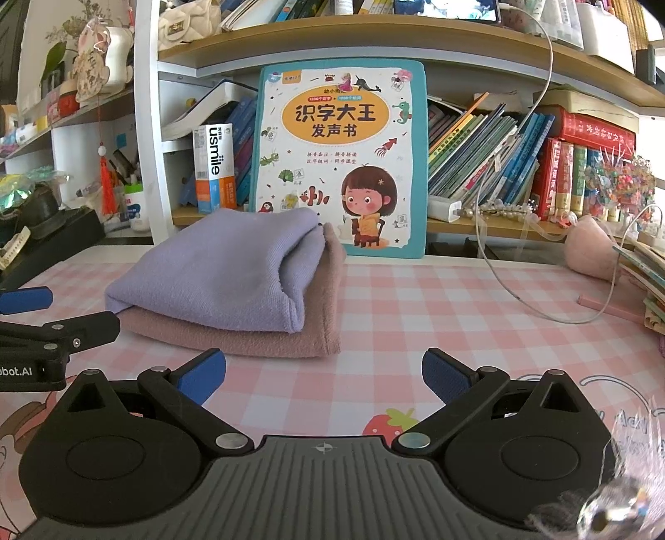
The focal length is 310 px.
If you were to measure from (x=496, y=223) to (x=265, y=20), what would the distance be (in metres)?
0.460

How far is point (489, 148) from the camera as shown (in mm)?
395

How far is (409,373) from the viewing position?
20.2 centimetres

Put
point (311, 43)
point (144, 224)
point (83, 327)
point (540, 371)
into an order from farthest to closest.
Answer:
1. point (144, 224)
2. point (311, 43)
3. point (540, 371)
4. point (83, 327)

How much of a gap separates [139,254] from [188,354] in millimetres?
302

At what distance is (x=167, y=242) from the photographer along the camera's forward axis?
0.277 m

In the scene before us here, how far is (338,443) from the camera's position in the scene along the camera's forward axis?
5.6 centimetres

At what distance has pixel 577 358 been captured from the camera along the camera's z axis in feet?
0.615

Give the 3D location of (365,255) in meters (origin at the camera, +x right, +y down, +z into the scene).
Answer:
(0.054, -0.029, 0.394)

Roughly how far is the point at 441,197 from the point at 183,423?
0.434 meters

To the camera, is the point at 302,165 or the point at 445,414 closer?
the point at 445,414

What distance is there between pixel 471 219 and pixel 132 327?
432 mm

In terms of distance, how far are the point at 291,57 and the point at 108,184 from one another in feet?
1.366

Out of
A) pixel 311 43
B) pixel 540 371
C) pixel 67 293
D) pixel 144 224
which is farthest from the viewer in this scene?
pixel 144 224

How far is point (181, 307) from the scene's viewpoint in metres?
0.207

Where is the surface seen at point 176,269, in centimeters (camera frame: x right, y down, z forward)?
(-12.0, -0.7, 23.5)

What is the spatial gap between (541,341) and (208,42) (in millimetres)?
554

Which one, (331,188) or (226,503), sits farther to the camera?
(331,188)

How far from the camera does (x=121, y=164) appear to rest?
0.620 meters

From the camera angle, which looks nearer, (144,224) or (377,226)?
(377,226)

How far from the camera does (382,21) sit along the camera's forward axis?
0.292 m

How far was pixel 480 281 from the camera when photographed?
318mm

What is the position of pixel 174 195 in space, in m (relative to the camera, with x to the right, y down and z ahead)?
(-0.256, -0.141, 0.480)
